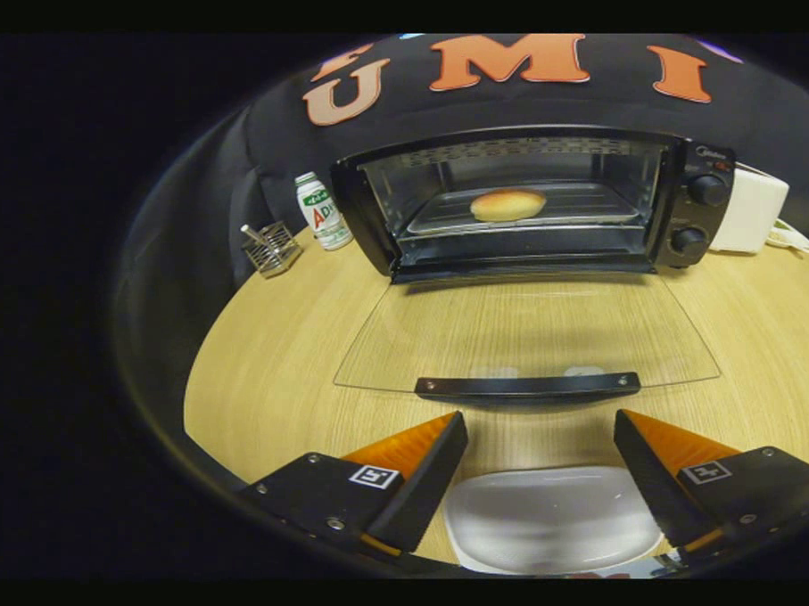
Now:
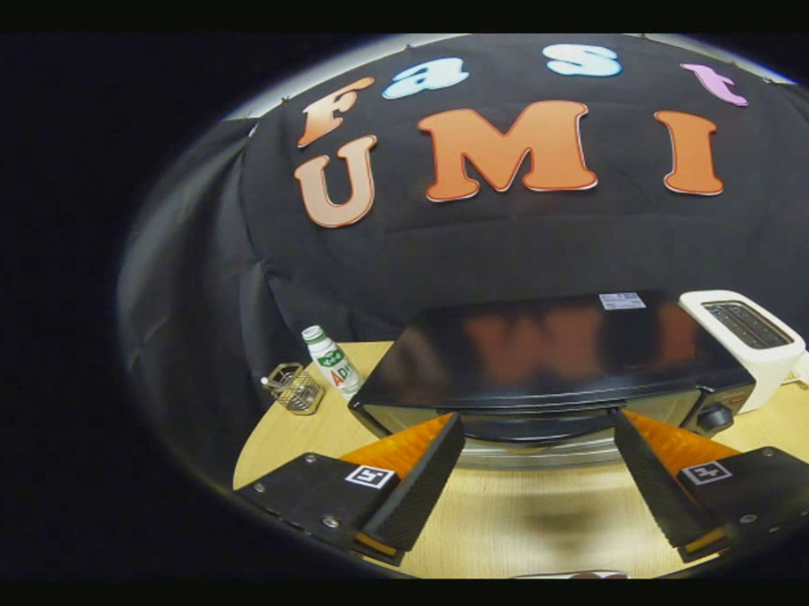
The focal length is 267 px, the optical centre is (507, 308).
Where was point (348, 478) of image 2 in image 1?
on the gripper
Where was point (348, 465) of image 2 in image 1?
on the gripper
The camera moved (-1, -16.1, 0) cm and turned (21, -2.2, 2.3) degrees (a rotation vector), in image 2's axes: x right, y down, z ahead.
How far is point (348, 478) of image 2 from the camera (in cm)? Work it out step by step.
In image 1: it moves with the camera, so can't triangulate
Depth ~ 6.0 cm
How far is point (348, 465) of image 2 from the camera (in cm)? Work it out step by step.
In image 1: it moves with the camera, so can't triangulate
Depth ~ 6.8 cm
